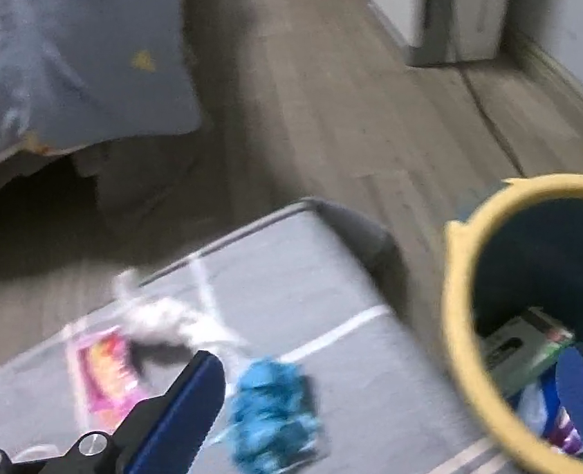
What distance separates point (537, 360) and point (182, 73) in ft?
1.815

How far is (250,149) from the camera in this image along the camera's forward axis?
77.7cm

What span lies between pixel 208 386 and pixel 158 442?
0.027 meters

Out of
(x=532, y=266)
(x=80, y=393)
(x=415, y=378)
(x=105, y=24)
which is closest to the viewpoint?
(x=415, y=378)

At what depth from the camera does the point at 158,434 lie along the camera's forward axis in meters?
0.081

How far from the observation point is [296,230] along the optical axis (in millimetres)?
347

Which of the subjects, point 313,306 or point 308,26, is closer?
point 313,306

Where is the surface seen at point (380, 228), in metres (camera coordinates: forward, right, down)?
(0.541, 0.115, -0.011)

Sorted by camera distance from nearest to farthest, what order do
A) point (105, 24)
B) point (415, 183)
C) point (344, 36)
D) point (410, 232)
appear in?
1. point (105, 24)
2. point (410, 232)
3. point (415, 183)
4. point (344, 36)

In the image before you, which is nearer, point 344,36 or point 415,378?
point 415,378

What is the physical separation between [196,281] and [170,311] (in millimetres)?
47

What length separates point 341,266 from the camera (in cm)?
32.0

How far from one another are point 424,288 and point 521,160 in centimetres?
33.3

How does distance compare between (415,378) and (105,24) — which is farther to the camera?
(105,24)

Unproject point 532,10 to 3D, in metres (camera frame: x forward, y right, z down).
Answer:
(0.751, 0.517, -0.525)

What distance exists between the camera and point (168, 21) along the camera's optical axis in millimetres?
476

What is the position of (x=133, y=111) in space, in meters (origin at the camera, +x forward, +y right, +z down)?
(0.539, -0.223, -0.166)

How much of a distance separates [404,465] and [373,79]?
816mm

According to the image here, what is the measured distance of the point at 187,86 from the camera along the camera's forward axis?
0.549 meters

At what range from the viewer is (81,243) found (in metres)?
0.704

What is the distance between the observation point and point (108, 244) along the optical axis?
0.691 metres

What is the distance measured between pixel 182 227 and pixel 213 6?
3.111 ft

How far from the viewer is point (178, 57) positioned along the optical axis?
0.513 metres
